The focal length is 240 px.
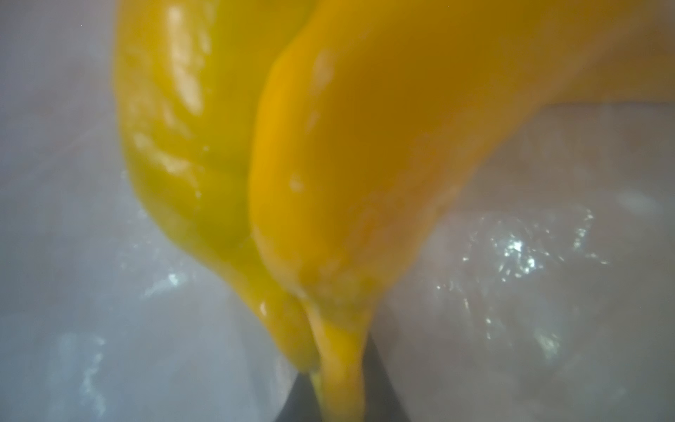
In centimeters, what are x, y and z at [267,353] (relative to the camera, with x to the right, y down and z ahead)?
(-3.1, 6.1, 10.3)

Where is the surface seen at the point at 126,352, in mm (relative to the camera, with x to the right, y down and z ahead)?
(-101, 66, 113)

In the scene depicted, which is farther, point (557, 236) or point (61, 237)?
point (61, 237)

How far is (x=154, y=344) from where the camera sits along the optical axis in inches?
4.37

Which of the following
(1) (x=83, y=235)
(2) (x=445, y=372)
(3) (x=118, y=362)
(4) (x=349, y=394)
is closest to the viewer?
(4) (x=349, y=394)

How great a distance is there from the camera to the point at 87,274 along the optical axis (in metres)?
0.126

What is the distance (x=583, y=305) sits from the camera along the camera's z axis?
0.293 ft

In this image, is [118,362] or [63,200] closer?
[118,362]

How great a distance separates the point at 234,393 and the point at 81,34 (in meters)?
0.252

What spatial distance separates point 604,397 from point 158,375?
0.179m

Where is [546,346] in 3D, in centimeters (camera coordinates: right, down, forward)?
(7.8, 5.0, 8.9)

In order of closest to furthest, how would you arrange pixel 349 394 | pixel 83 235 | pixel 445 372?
1. pixel 349 394
2. pixel 445 372
3. pixel 83 235

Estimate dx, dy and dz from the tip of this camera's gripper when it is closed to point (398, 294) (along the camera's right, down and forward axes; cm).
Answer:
(2.5, -1.5, 0.6)

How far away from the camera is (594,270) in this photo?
0.298ft

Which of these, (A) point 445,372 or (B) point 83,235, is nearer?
(A) point 445,372

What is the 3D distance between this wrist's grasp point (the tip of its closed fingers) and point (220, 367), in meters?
0.056

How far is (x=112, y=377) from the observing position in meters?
0.111

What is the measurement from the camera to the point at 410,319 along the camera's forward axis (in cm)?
9.8

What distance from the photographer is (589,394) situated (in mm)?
84

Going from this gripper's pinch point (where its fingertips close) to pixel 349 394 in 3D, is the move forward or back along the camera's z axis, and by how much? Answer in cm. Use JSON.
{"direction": "back", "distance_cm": 2.4}

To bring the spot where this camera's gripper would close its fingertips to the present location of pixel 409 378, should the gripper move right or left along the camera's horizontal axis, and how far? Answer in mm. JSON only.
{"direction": "right", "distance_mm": 27}

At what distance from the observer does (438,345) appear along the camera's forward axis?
9.4cm

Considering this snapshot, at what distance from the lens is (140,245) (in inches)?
4.88

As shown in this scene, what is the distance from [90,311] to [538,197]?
21.8 cm

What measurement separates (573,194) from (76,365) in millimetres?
239

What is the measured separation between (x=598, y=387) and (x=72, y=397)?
0.223 metres
